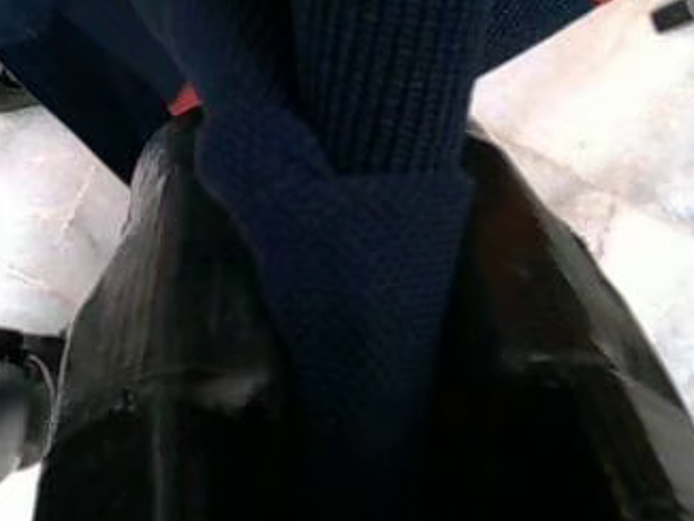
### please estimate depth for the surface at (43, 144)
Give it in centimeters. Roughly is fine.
The depth is 72 cm.

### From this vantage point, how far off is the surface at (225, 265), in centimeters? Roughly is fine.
6 cm or so.

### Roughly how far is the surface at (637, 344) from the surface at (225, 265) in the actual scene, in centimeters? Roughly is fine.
Around 3 cm.

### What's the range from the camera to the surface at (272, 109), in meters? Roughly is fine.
I'd estimate 0.06 m.

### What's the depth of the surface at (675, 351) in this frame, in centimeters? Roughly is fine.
82 cm.

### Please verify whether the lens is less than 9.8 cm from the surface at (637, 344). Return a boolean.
True

